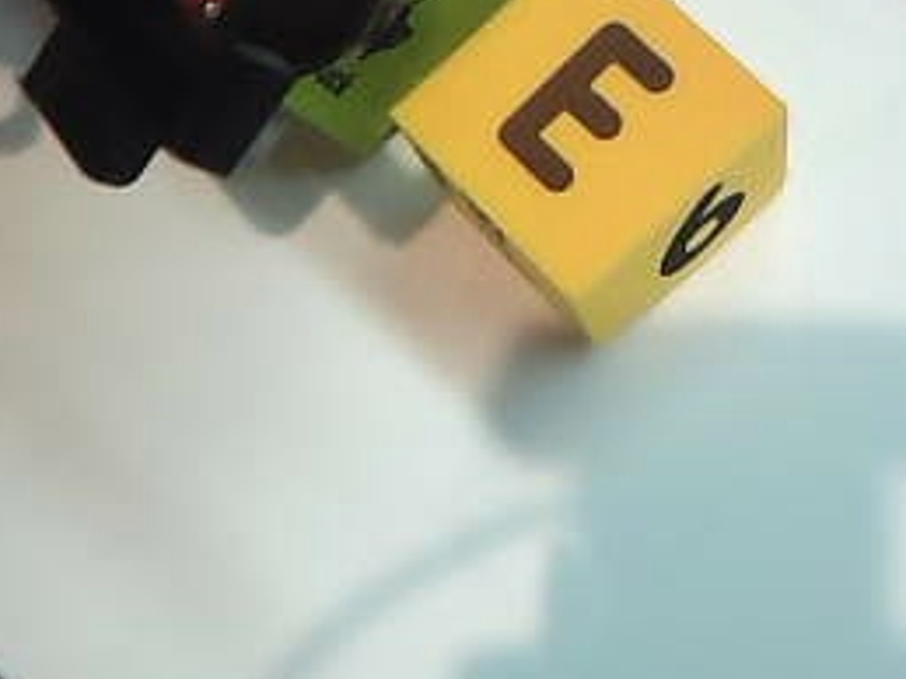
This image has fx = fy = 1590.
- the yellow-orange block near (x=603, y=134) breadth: 2.0in
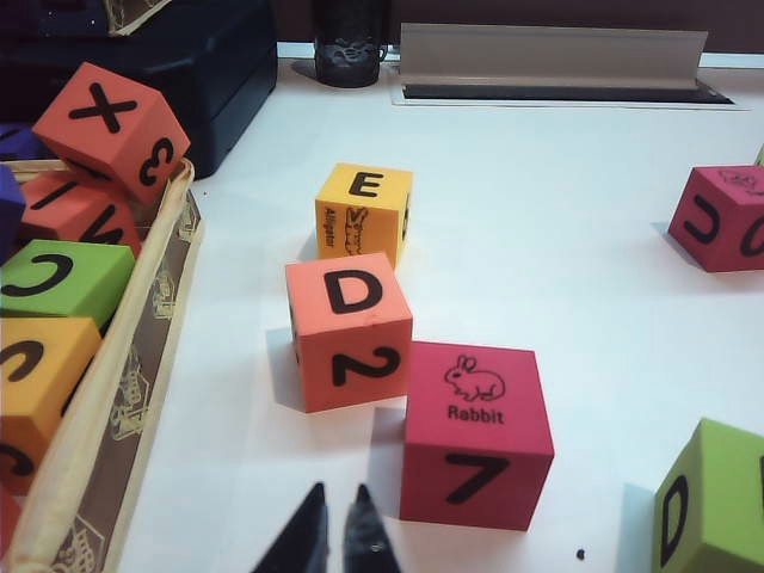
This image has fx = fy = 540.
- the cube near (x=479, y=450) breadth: 2.0in
